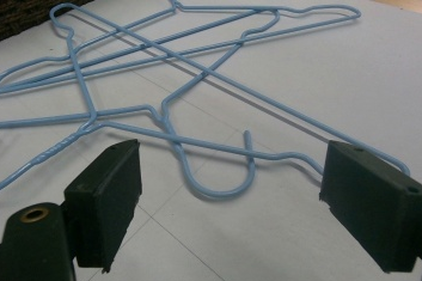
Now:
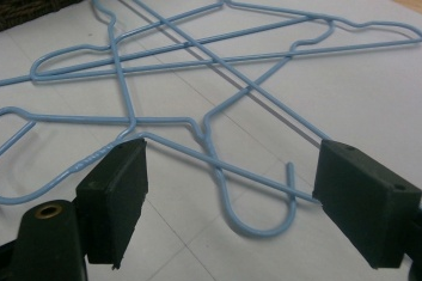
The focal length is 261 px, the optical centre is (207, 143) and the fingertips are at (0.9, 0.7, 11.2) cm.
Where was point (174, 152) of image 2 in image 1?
[134, 135]
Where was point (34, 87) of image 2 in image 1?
out of view
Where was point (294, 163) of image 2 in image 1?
[251, 130]
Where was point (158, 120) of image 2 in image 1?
[118, 111]
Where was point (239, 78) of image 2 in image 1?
[194, 67]
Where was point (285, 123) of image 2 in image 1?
[240, 99]
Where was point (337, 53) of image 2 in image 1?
[284, 35]
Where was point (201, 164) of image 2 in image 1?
[161, 143]
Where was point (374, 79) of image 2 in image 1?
[320, 52]
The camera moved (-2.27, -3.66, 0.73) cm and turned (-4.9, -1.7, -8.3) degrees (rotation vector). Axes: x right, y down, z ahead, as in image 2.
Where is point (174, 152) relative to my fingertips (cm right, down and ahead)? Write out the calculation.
In image 1: (134, 135)
Lens distortion: small
With the camera's turn undone = (134, 135) rotated by (4.9, 1.7, 8.3) degrees = (145, 103)
Parallax in y = 103 - 152 = -49 px
Pixels from centre = 103 - 143 = -40 px
Depth = (focal length * move down - pixels from centre * move ahead) / parallax = (261 * (-3.66) - (-40) * 0.73) / (-49) = (-955.26 - (-29.2)) / (-49) = -926.06 / (-49) = 18.9 cm
Right of the camera = (x - centre x) * depth / focal length = (174 - 207) * 18.9 / 261 = -2.4 cm
Down from the camera = (y - centre y) * depth / focal length = (152 - 143) * 18.9 / 261 = 0.7 cm
From the fingertips = (right, down, depth) - fingertips = (-2.4, 0.7, 18.9) - (0.9, 0.7, 11.2) = (-3.3, 0.0, 7.7) cm
Would closing now pinch that exact spot? no
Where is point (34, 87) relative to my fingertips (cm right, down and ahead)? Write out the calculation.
In image 1: out of view, so can't triangulate
Depth: about 22.3 cm
Right of the camera: about -15.0 cm
Down from the camera: about -4.8 cm
From the fingertips = (right, down, depth) - fingertips = (-15.0, -4.8, 22.3) - (0.9, 0.7, 11.2) = (-15.9, -5.5, 11.1) cm
Would closing now pinch that exact spot? no
